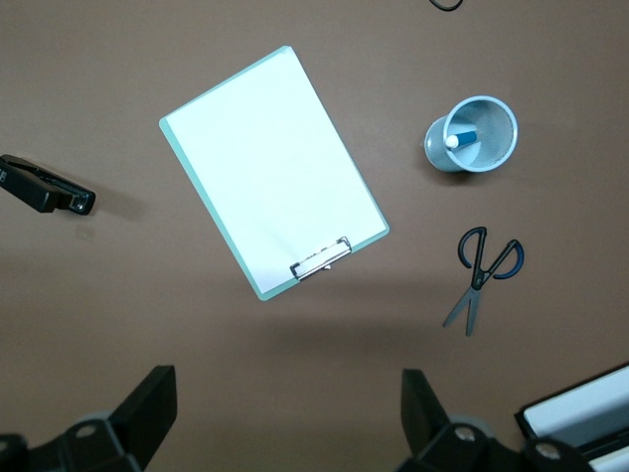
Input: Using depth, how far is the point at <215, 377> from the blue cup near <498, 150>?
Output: about 52.0 centimeters
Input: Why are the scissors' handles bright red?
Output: The scissors' handles aren't red; they are black and dark blue.
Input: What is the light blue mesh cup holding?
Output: a marker
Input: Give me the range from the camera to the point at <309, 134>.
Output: about 56.0 centimeters
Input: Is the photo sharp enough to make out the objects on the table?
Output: yes, fairly sharp
